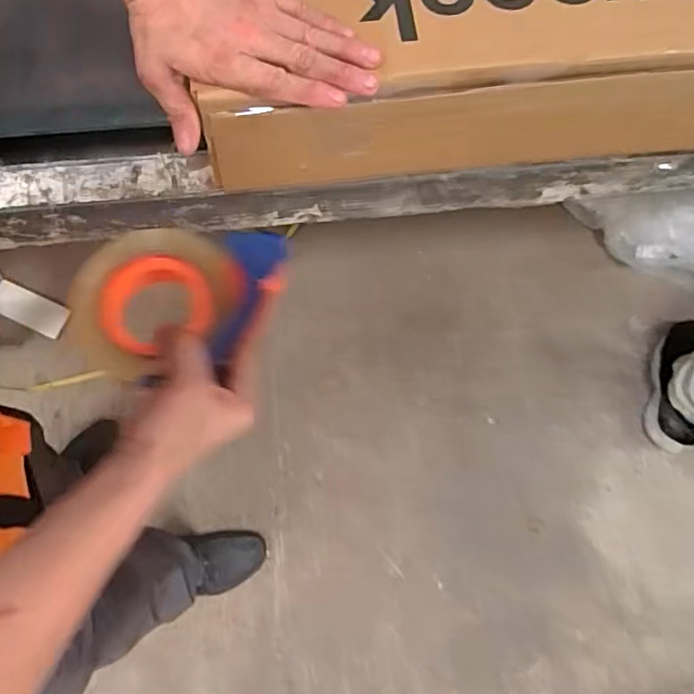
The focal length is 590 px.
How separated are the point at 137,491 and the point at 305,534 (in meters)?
0.943

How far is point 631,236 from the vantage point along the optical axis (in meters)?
1.374

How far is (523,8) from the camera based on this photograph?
1.260ft

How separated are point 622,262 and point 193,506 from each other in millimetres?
1078

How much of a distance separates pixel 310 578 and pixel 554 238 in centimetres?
88.2

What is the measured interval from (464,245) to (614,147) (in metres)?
0.805

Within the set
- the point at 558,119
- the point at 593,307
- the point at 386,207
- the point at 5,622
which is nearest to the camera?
the point at 5,622

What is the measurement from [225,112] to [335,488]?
101.1cm

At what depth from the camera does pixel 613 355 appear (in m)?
1.409

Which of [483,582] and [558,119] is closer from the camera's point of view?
[558,119]

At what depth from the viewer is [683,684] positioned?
4.318 feet

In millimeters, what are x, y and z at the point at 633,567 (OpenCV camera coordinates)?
(518, 382, 1308)

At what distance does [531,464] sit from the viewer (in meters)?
1.320

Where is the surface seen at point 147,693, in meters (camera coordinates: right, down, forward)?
(-0.376, 0.611, 1.214)

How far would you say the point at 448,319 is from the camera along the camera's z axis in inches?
53.37

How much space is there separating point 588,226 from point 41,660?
1.365 metres

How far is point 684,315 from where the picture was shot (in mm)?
1416

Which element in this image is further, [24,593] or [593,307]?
[593,307]

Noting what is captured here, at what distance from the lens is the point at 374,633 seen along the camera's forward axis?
126.7 cm

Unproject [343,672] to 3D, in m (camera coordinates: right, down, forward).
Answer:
(-0.020, 0.571, 1.261)

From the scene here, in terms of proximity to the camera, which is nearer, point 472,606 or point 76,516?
point 76,516

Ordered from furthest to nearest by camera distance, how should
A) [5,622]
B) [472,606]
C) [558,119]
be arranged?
[472,606]
[558,119]
[5,622]

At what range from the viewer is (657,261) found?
137.1cm
